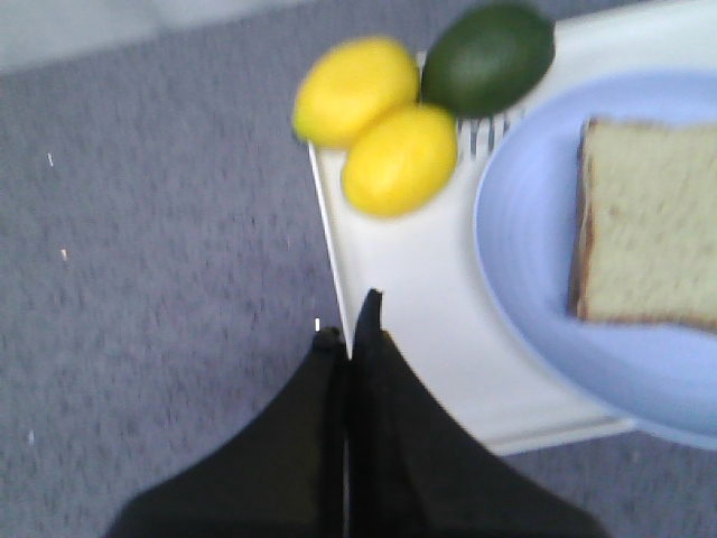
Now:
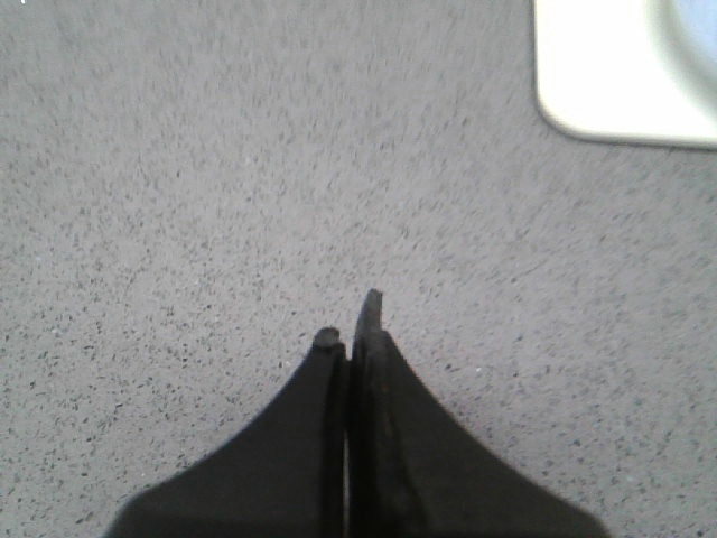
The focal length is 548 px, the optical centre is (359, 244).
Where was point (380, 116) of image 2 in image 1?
hidden
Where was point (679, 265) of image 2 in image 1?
out of view
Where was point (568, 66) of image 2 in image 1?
hidden
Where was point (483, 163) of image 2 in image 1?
out of view
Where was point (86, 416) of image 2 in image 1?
out of view
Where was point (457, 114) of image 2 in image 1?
hidden
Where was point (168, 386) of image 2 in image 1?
out of view
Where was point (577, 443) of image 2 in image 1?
out of view
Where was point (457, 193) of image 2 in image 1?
out of view
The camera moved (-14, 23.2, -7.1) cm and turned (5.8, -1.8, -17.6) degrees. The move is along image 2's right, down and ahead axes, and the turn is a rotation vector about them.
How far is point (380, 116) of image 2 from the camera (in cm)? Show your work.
In image 1: hidden, so can't triangulate
Estimated depth: about 36.4 cm
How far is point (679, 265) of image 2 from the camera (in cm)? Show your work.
In image 1: out of view, so can't triangulate
Estimated depth: about 30.3 cm
